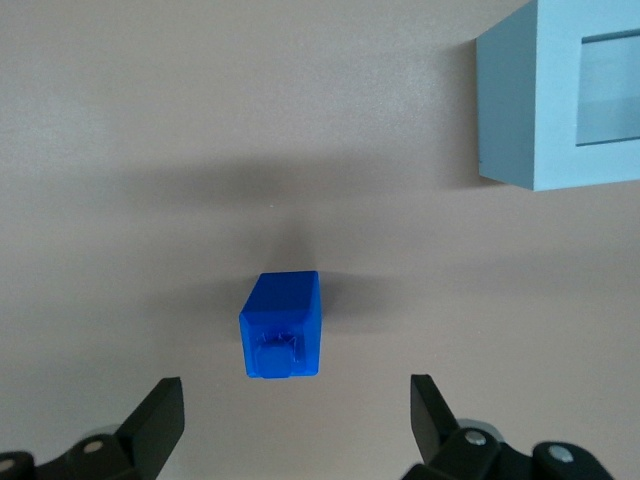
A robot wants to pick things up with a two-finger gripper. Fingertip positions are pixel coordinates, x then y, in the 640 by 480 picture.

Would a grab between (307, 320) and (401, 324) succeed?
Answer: No

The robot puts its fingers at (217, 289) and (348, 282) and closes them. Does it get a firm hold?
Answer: No

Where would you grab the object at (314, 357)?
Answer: [[230, 333], [333, 331]]

